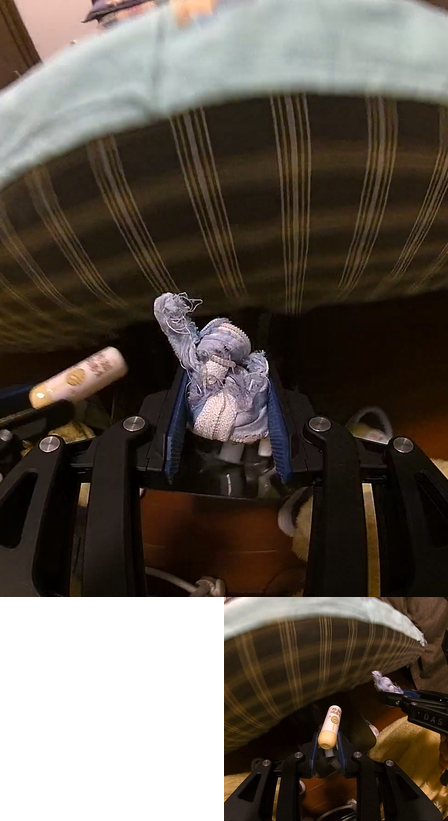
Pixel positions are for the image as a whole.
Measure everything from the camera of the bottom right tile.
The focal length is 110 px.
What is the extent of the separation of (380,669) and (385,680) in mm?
148

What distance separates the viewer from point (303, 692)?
14.6cm

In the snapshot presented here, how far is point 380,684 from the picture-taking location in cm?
14.3

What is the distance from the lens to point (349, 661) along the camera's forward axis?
0.494 feet

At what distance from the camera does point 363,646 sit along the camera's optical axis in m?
0.141

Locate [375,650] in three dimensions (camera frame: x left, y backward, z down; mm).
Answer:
(-73, -164, -106)

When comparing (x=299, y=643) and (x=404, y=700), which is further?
(x=404, y=700)

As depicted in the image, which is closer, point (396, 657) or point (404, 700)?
point (404, 700)

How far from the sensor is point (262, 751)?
35.9 centimetres

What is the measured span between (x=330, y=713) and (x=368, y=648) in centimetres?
12.3

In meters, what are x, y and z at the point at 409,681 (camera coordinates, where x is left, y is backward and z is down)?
(-0.799, -0.916, -0.294)

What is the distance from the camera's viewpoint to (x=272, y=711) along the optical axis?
13.7cm

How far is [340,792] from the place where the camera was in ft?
1.241

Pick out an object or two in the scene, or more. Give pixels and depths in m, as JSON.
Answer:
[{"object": "lip balm tube", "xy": [331, 728], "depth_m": 0.119}]

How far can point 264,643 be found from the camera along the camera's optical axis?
0.205ft

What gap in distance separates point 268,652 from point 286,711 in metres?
0.114

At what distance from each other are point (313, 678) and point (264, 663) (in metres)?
0.069

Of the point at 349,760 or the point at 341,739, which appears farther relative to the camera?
the point at 341,739
